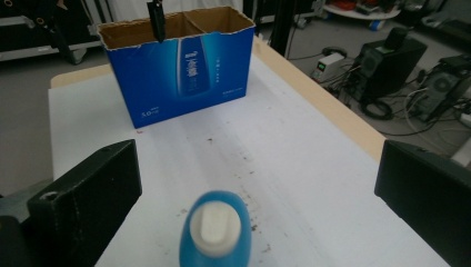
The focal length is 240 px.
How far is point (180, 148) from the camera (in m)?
0.436
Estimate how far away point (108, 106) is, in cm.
50.3
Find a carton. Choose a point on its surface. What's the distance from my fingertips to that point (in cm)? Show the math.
Where the fingertips would meet: pixel (254, 147), depth ≈ 11.2 cm
Carton: pixel (178, 70), depth ≈ 42.0 cm
Forward = object depth - fingertip depth = 42.0 - 11.2 = 30.8 cm
Right of the fingertips ≈ -10.8 cm
Down from the fingertips ≈ -11.5 cm
Distance = √(forward² + right² + down²) = √(30.8² + (-10.8)² + (-11.5)²) = 34.6 cm
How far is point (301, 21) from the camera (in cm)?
231.5
